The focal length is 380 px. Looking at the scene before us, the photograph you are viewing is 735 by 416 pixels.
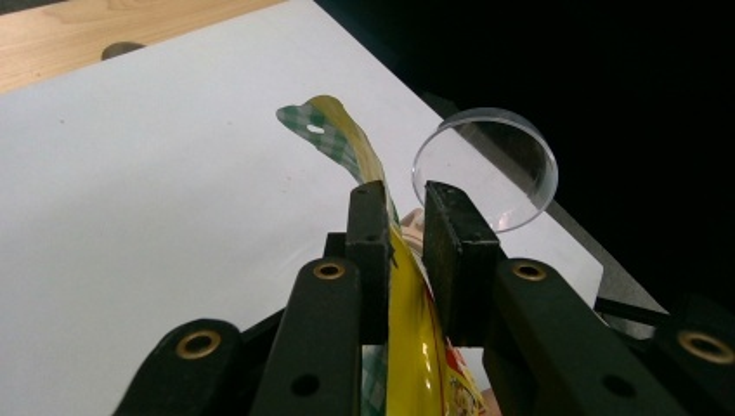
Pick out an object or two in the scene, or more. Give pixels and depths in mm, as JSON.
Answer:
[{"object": "bag", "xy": [408, 345], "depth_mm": 88}]

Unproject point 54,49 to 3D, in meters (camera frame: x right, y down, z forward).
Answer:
(-0.271, -0.138, 0.323)

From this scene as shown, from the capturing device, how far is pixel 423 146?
0.207 m

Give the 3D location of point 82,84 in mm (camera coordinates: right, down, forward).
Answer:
(-227, -99, 297)

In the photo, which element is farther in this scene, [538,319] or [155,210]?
[155,210]

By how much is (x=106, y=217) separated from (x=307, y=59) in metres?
0.261

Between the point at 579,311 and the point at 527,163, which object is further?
the point at 527,163

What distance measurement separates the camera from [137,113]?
0.305m

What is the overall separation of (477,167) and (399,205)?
0.152 meters

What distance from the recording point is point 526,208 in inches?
8.72

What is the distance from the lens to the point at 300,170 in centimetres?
34.5

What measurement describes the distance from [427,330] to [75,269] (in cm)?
24.8

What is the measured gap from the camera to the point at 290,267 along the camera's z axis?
0.974 ft

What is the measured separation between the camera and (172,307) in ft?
0.820

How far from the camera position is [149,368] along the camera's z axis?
5.5cm

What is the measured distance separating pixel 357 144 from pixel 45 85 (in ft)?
0.914

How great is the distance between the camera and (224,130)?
0.331 m

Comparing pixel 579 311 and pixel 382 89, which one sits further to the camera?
pixel 382 89
